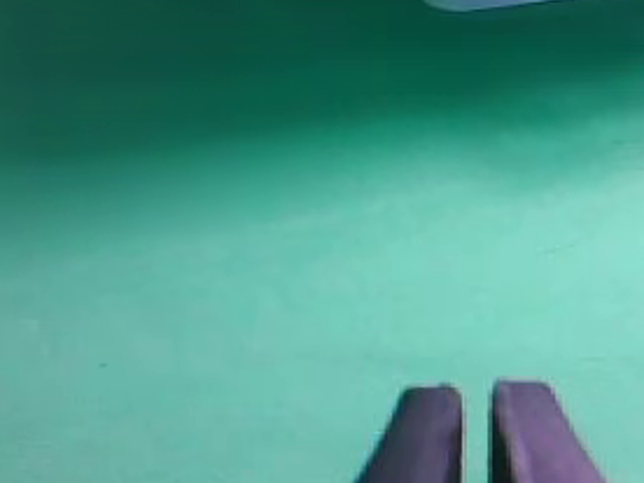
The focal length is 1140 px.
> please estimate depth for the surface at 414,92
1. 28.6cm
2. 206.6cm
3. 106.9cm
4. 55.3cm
4
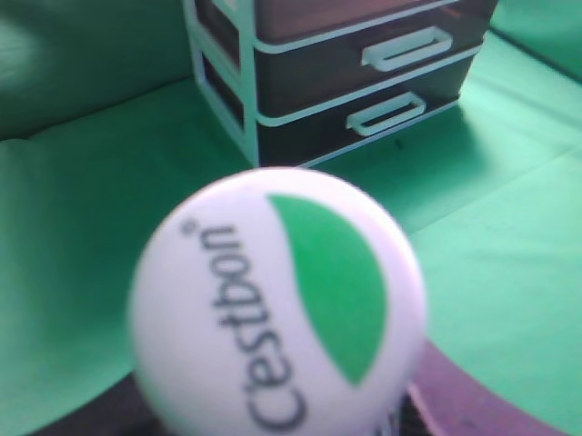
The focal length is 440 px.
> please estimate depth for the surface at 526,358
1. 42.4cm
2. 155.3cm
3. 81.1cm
1
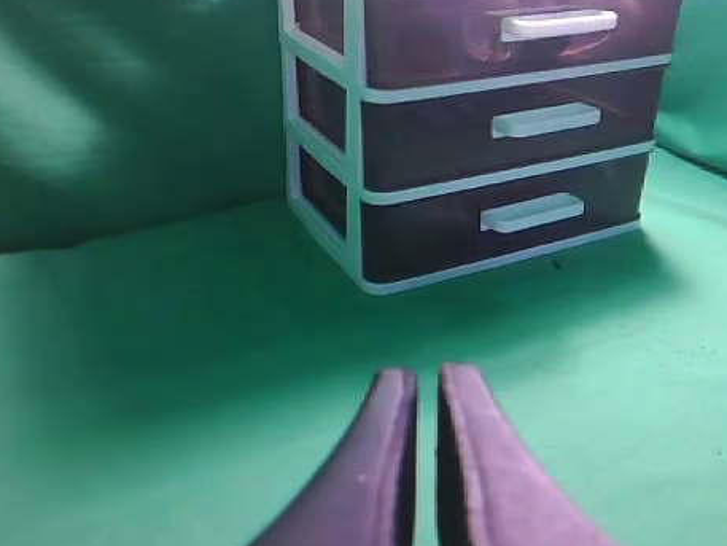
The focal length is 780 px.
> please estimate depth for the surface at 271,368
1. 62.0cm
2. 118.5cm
1
